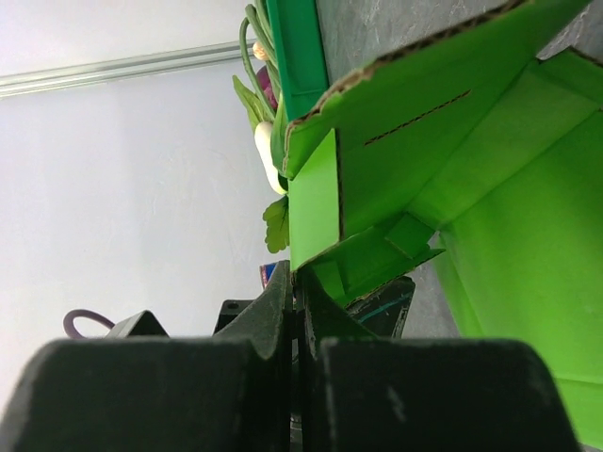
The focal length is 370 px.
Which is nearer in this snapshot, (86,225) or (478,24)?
(478,24)

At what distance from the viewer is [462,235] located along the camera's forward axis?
182 mm

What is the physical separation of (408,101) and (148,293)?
0.769m

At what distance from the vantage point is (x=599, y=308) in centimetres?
12.1

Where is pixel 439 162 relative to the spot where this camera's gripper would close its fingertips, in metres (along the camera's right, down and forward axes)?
(0.061, -0.045, 0.006)

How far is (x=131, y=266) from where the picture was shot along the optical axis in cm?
76.1

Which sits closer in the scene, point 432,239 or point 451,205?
point 451,205

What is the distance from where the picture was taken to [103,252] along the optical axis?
760 mm

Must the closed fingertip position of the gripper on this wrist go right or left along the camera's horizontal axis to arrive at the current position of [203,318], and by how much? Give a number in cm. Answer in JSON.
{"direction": "left", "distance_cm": 19.6}

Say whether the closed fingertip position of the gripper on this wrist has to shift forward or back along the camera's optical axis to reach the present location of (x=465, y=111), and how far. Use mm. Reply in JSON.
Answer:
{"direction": "back", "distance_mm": 32}

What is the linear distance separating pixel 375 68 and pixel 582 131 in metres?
0.086

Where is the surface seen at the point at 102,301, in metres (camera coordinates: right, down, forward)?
(-0.408, 0.155, 0.754)

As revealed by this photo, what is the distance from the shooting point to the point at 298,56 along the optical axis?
46.5cm

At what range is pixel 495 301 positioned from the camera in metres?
0.168

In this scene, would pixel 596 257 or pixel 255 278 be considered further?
pixel 255 278

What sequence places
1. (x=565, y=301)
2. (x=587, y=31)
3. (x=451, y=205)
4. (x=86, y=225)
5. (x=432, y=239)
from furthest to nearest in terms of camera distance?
1. (x=86, y=225)
2. (x=432, y=239)
3. (x=451, y=205)
4. (x=565, y=301)
5. (x=587, y=31)

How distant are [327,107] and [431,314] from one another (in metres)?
0.238

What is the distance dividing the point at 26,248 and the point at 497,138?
0.892m

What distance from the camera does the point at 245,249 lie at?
0.772m

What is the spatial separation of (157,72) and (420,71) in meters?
0.832

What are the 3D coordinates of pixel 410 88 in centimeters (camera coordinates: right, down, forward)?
(2.5, -3.1, 8.3)

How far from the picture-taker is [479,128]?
13.9 centimetres

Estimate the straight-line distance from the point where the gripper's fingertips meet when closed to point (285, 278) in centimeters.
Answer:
2.5

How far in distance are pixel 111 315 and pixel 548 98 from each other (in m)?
0.820

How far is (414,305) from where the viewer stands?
314 mm

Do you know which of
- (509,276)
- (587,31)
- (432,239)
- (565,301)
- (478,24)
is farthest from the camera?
(432,239)

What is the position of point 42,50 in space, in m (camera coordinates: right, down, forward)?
(-0.479, -0.329, 0.680)
